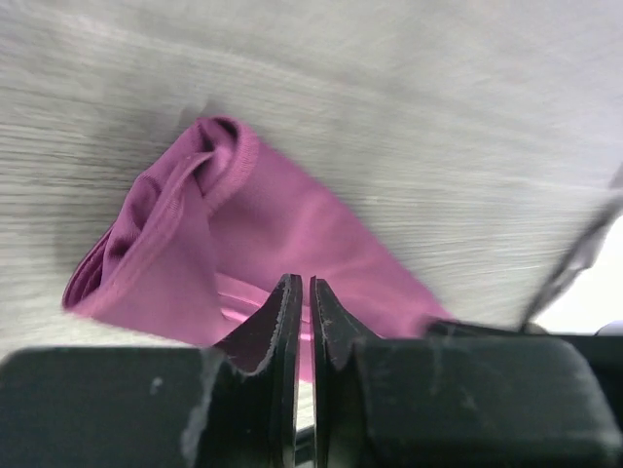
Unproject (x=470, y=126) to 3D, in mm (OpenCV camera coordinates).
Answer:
(96, -66, 230)

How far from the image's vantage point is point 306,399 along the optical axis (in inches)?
10.20

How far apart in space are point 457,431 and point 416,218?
217 millimetres

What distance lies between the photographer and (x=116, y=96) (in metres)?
0.121

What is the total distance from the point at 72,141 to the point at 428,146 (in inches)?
6.80

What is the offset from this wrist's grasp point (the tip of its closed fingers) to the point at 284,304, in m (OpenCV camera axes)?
(-0.005, 0.002, -0.039)

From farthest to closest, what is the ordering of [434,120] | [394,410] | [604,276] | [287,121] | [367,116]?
1. [604,276]
2. [434,120]
3. [367,116]
4. [287,121]
5. [394,410]

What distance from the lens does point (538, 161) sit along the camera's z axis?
0.297 metres

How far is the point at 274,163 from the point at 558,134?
0.255m

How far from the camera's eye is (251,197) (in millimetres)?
156

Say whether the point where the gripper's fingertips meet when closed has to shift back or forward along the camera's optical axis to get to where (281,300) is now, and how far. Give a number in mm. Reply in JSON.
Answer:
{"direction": "back", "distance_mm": 36}

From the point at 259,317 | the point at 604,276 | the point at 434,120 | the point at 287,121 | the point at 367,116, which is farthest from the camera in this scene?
the point at 604,276

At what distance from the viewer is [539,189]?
1.048 feet

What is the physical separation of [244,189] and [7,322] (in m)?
0.095

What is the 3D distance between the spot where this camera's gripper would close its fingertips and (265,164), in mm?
50

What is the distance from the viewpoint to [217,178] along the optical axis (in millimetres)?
137

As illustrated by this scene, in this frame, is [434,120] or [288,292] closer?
[288,292]

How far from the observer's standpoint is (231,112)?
144 millimetres

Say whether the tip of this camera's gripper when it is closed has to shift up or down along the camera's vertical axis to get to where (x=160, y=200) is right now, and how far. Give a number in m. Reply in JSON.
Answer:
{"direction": "up", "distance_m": 0.030}

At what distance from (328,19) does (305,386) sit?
21.1 centimetres

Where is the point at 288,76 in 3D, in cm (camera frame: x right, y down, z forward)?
(-0.9, -6.3, 15.1)

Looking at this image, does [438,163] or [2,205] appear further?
[438,163]

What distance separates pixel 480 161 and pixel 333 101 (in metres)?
0.132

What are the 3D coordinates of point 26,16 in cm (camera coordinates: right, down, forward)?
(-7.7, -5.9, 10.2)

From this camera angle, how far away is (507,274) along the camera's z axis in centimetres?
35.9

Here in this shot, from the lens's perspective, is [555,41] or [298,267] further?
[555,41]

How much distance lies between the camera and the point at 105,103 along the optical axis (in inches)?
4.72
